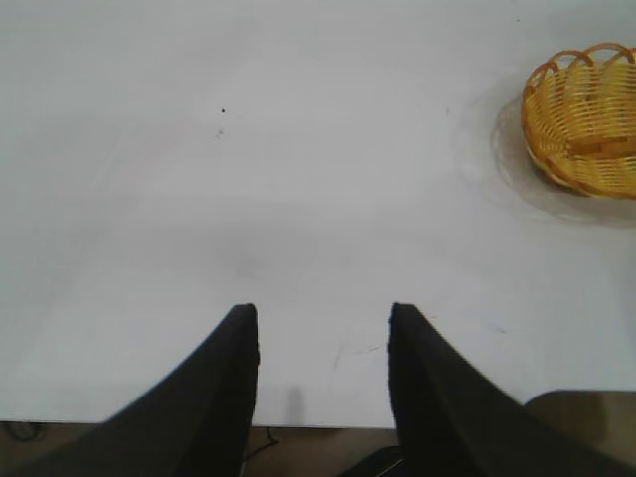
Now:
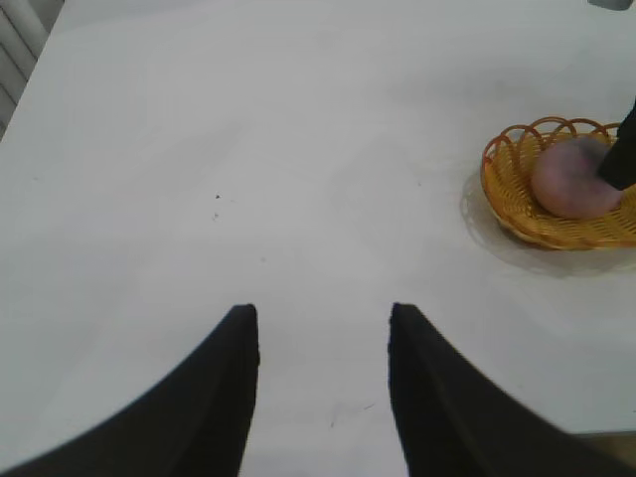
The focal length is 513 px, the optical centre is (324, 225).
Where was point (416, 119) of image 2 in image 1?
[451, 33]
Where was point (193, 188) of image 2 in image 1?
[198, 99]
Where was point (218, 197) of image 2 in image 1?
[223, 111]
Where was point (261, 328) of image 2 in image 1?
[267, 259]
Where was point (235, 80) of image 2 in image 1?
out of view
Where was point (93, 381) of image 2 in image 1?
[92, 302]
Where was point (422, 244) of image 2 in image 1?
[445, 179]
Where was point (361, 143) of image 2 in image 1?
[386, 58]
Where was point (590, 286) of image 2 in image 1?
[622, 237]
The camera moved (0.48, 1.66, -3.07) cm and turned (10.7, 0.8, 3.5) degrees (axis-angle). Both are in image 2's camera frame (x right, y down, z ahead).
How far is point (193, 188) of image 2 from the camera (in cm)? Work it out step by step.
In image 1: (198, 99)
Lens distortion: small
Without the rotation = (198, 99) rotated by (-10.7, -0.8, -3.5) degrees = (189, 205)
Parallax in y = 205 - 188 = 17 px
Pixels from centre = 205 - 225 = -20 px
Depth = (focal length * move down - pixels from centre * move ahead) / parallax = (513 * 1.66 - (-20) * (-3.07)) / 17 = (851.58 - 61.4) / 17 = 790.18 / 17 = 46.5 cm
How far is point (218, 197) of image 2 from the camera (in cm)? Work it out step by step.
In image 1: (223, 111)
Lens distortion: small
Without the rotation = (223, 111) rotated by (-10.7, -0.8, -3.5) degrees = (214, 215)
Parallax in y = 215 - 197 = 18 px
Pixels from centre = 215 - 225 = -10 px
Depth = (focal length * move down - pixels from centre * move ahead) / parallax = (513 * 1.66 - (-10) * (-3.07)) / 18 = (851.58 - 30.7) / 18 = 820.88 / 18 = 45.6 cm
